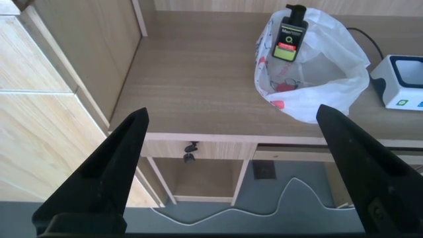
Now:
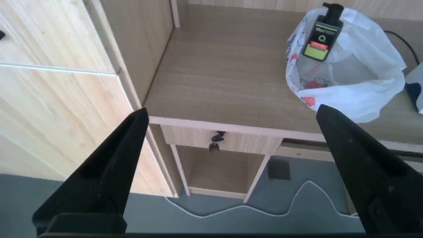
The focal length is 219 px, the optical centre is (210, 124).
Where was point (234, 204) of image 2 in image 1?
[222, 208]
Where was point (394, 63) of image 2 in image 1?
[358, 60]
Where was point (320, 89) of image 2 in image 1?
[288, 92]
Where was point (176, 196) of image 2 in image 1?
[162, 206]
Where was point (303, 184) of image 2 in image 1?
[288, 182]
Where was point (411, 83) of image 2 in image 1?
[376, 79]
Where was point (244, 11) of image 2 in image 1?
[213, 15]
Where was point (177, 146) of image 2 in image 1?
[154, 158]
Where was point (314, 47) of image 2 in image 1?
[282, 48]
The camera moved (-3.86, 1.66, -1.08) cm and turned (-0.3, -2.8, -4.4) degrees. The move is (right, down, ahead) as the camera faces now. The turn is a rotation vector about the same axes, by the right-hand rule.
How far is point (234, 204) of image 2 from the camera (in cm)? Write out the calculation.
In image 1: (222, 208)
Lens distortion: small
Corrected for the turn = (222, 208) rotated by (0.3, 2.8, 4.4) degrees = (226, 208)
Disparity in x = 226 - 234 = -8 px, too small to triangulate
Estimated depth ≈ 101.6 cm
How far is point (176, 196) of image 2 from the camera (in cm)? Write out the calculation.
In image 1: (162, 206)
Lens distortion: small
Corrected for the turn = (162, 206) rotated by (0.3, 2.8, 4.4) degrees = (167, 200)
Disparity in x = 167 - 176 = -9 px, too small to triangulate
Estimated depth ≈ 99.9 cm
